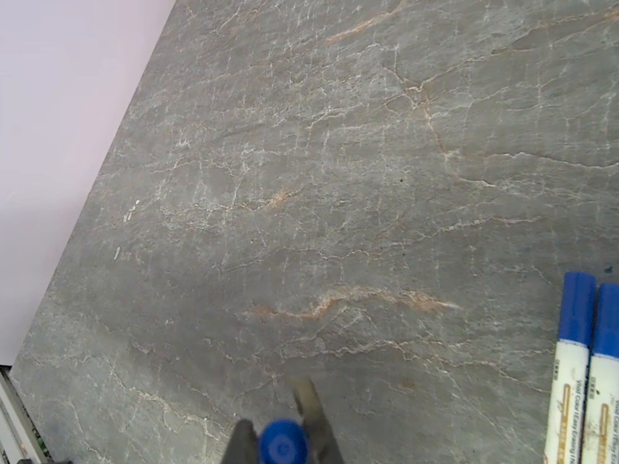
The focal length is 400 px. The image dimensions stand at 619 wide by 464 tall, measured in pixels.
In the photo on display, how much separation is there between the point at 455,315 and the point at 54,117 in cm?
63.5

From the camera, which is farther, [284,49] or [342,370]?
[284,49]

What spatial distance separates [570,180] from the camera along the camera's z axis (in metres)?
0.250

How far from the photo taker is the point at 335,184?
1.145ft

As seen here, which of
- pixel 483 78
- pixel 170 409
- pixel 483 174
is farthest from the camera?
pixel 170 409

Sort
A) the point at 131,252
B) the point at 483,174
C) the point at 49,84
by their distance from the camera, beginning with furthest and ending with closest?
1. the point at 49,84
2. the point at 131,252
3. the point at 483,174

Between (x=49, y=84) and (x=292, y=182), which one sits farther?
(x=49, y=84)

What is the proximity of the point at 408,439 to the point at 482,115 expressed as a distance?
0.209 meters

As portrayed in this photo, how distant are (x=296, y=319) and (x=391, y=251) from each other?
9.2 cm

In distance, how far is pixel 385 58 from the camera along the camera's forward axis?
0.362 meters

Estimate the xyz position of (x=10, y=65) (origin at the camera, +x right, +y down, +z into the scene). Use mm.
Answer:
(-440, -229, 549)

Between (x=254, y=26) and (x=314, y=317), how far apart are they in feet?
1.206

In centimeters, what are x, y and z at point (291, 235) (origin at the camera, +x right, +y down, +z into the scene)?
(-1.7, 0.2, 35.8)

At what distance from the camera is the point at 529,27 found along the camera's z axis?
11.61 inches

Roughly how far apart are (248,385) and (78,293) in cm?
34.6

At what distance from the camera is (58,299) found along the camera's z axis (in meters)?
0.573

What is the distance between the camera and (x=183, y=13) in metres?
0.644

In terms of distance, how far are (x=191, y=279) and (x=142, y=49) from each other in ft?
1.519

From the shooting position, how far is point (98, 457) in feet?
1.351

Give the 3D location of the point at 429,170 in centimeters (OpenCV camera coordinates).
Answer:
(8.8, -4.3, 30.3)

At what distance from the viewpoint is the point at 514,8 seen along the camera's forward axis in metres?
0.305

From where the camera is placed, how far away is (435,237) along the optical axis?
28.5cm
